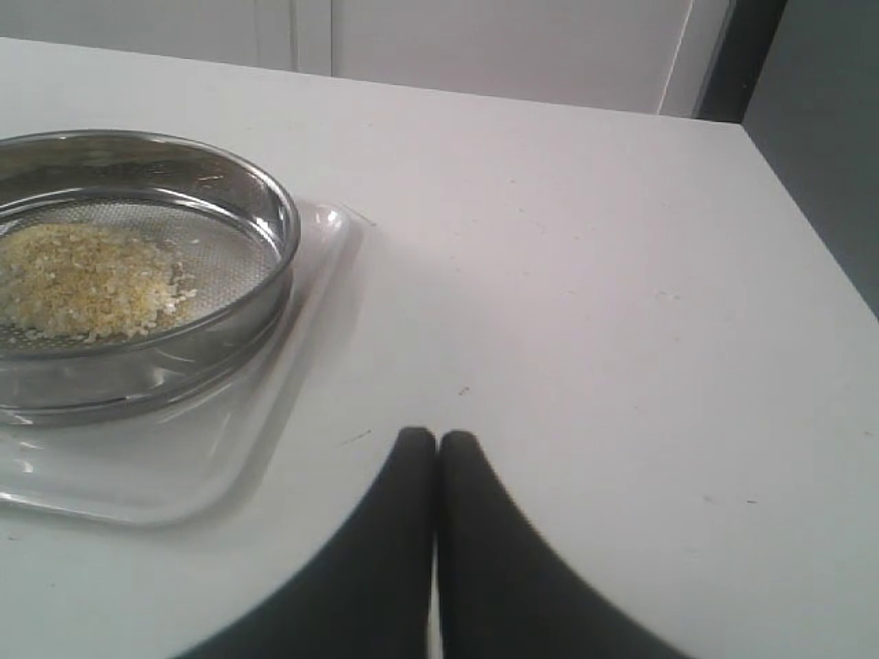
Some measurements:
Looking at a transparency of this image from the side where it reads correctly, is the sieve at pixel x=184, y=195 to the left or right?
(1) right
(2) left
(2) left
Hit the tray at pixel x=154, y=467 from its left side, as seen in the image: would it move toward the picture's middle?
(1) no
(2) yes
(2) yes
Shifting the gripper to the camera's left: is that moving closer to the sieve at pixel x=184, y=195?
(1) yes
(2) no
(1) yes
